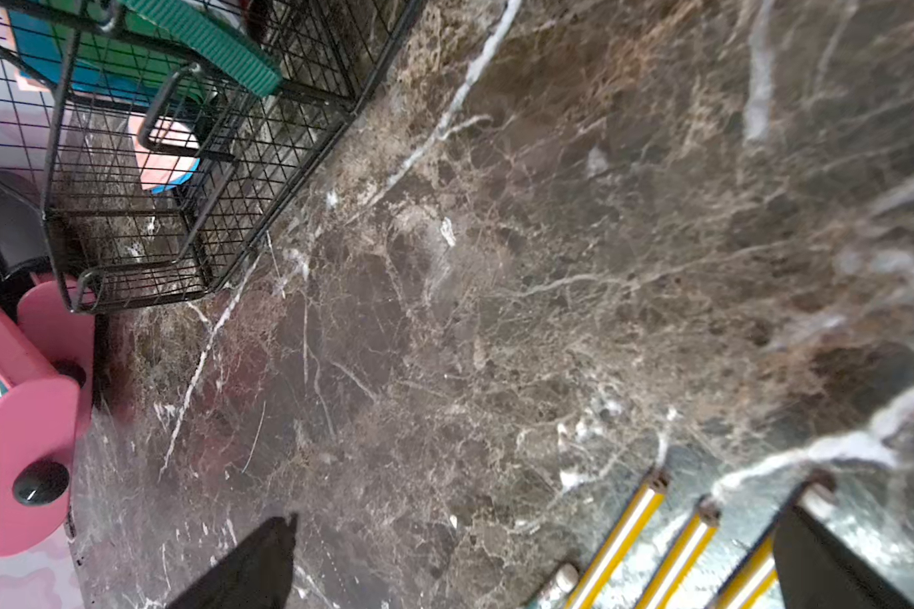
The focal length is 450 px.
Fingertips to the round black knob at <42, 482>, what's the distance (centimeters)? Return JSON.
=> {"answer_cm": 44.8}
